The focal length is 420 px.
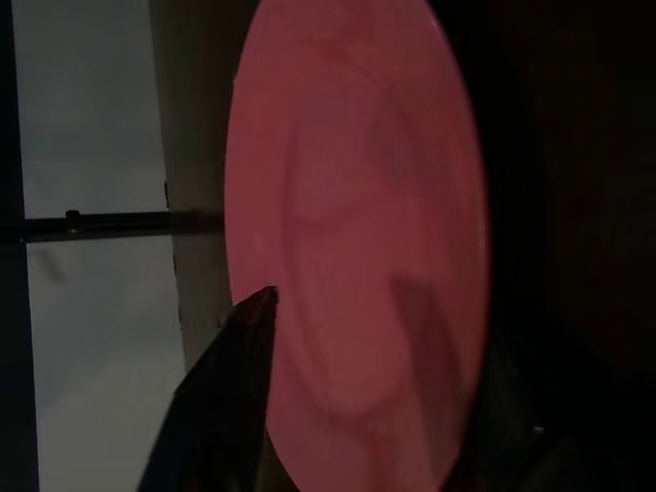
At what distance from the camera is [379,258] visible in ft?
0.458

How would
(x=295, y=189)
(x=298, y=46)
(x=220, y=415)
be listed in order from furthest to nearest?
(x=295, y=189) → (x=298, y=46) → (x=220, y=415)

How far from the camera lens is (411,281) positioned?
12.2 centimetres

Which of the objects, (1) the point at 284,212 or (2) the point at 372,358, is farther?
(1) the point at 284,212

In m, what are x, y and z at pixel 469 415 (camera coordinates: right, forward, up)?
(0.028, 0.083, -0.034)

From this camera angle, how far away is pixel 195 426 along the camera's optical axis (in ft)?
0.225

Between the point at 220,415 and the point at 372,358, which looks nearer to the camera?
the point at 220,415

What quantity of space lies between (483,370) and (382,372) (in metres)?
0.071

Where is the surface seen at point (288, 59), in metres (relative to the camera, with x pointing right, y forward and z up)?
(-0.016, 0.153, 0.068)

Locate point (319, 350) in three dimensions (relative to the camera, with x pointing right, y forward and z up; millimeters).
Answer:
(-6, 194, -49)

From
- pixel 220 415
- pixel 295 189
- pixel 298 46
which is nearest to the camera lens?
pixel 220 415

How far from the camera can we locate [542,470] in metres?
0.065

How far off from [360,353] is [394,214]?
0.063 meters

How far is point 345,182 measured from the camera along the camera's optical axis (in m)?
0.157

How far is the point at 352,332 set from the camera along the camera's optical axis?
16.4 cm

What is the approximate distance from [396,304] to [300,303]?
3.09 inches

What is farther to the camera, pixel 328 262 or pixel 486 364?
pixel 328 262

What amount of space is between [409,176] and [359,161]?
0.039 meters

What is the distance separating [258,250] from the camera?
0.237 meters

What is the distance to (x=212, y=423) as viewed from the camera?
7.0 cm

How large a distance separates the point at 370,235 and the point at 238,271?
13.3cm

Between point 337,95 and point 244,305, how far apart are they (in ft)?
0.289

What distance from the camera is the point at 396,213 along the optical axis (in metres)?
0.125
